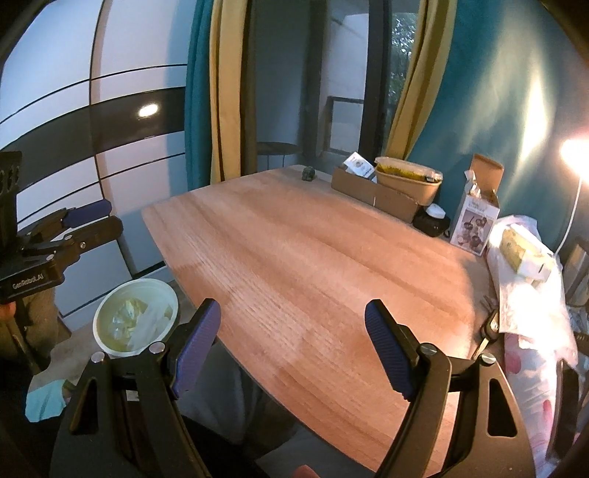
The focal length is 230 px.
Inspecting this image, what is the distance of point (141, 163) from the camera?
853mm

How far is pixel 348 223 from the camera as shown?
0.469 meters

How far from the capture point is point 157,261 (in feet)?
3.785

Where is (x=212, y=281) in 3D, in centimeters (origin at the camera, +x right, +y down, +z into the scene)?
(-11.3, 5.1, 30.3)

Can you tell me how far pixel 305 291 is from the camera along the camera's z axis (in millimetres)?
300

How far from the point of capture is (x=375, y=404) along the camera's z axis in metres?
0.171

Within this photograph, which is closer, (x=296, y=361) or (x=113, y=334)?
(x=296, y=361)

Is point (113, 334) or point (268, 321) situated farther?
point (113, 334)

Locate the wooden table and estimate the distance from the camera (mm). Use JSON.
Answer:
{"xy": [313, 265], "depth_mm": 346}

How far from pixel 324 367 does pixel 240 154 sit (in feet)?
2.661

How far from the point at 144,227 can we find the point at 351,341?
1169 mm

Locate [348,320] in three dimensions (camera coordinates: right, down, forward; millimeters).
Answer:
(68, 92, 262)

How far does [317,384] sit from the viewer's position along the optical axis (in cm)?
19.3

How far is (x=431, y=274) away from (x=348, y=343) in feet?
0.708

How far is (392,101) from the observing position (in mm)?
540

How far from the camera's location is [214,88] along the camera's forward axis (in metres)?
0.652

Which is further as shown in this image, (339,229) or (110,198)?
(110,198)

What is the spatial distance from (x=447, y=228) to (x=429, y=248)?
13.6cm

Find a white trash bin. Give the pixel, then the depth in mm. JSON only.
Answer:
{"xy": [135, 318], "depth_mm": 409}
